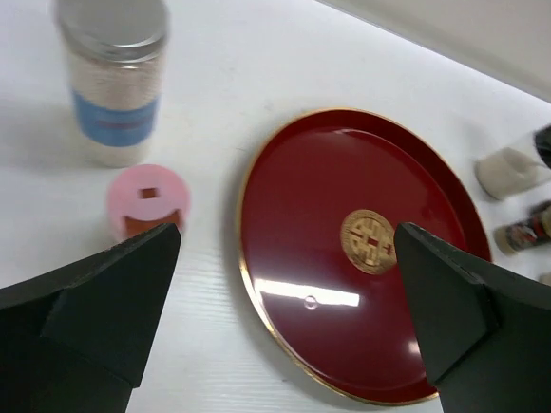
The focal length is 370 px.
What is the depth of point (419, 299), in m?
0.122
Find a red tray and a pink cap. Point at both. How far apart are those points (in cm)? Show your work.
Red tray: pixel (330, 187), depth ≈ 40.0 cm
Pink cap: pixel (148, 195), depth ≈ 21.5 cm
Difference across the image ≈ 12.2 cm
Depth difference = 40.0 - 21.5 = 18.5 cm
Total distance = √(difference across the image² + depth difference²) = √(12.2² + 18.5²) = 22.2 cm
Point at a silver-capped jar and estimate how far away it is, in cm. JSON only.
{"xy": [110, 16], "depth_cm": 20.2}
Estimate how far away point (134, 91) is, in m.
0.234
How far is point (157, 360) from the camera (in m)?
0.277
